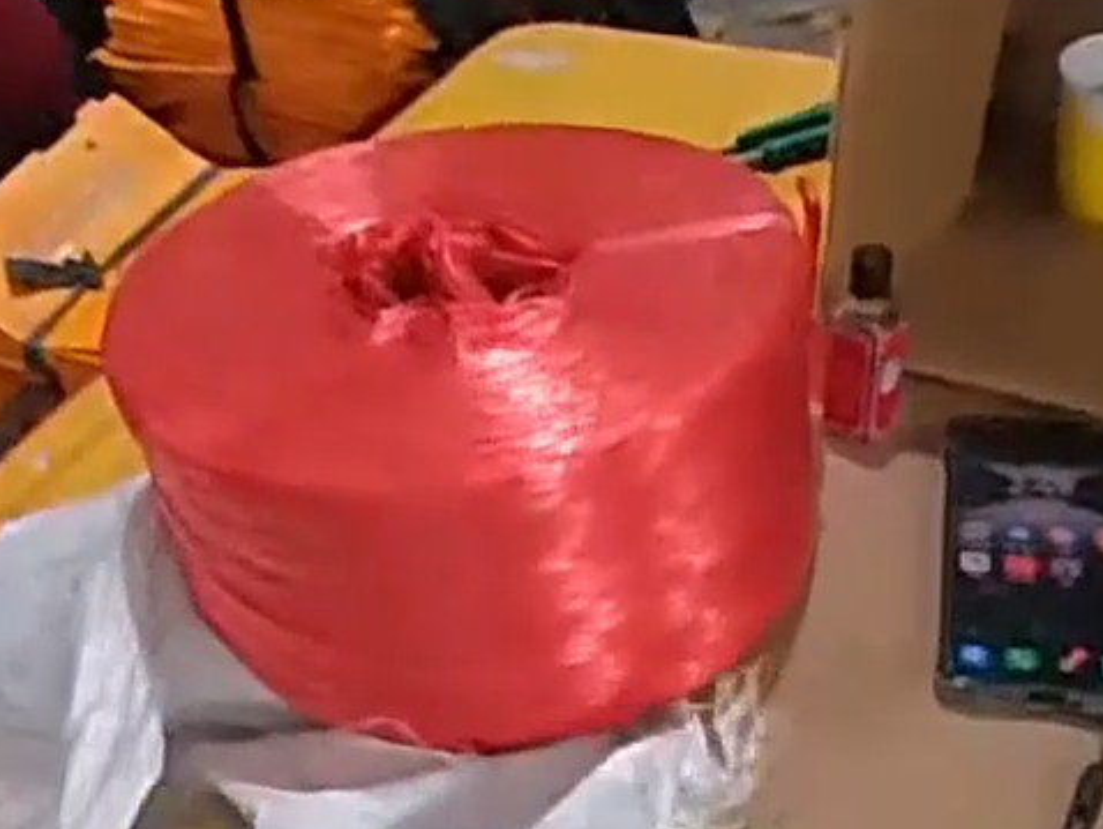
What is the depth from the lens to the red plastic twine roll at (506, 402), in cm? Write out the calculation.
Opposite edges: (102, 366), (815, 366)
Real size across the line of sight ≈ 28.4 cm
Size in pixels = 815 − 102 = 713 px
Focal length ≈ 1590 px
Distance from the camera = focal length × real size / size in pixels = 1590 × 28.4 / 713 = 63.3 cm
